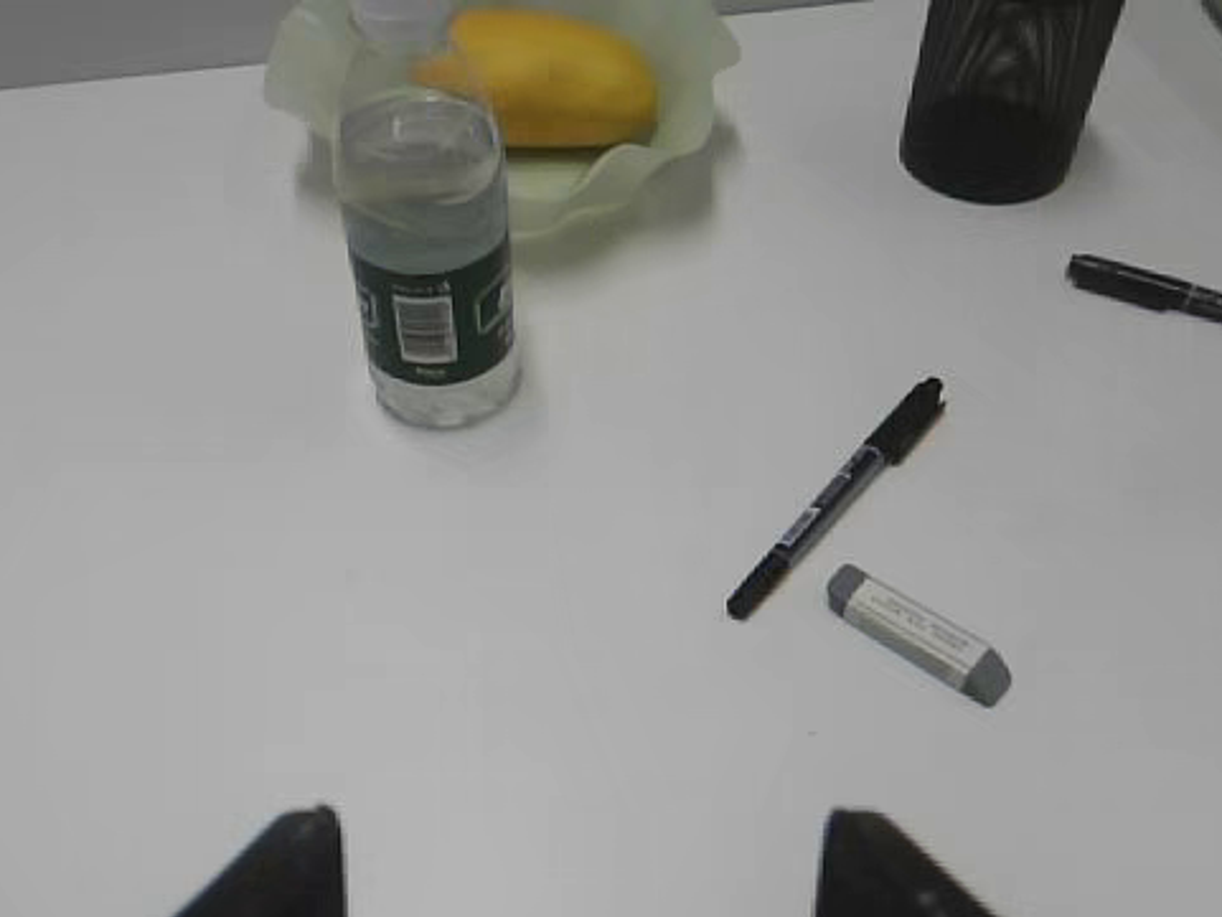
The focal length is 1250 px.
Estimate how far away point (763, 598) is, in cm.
43.5
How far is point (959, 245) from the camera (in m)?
0.56
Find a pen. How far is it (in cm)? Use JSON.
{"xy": [834, 496], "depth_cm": 45.6}
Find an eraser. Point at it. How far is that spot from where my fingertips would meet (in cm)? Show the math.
Where the fingertips would meet: pixel (573, 890), depth: about 12.0 cm
Eraser: pixel (918, 633), depth: about 41.2 cm
Ahead = object depth - fingertip depth = 41.2 - 12.0 = 29.2 cm
Right of the fingertips: about 11.9 cm
Down from the fingertips: about -0.8 cm
Total distance = sqrt(ahead^2 + right^2 + down^2) = sqrt(29.2^2 + 11.9^2 + (-0.8)^2) = 31.5 cm
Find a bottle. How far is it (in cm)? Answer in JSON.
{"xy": [428, 255], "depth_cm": 42.9}
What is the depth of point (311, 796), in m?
0.39
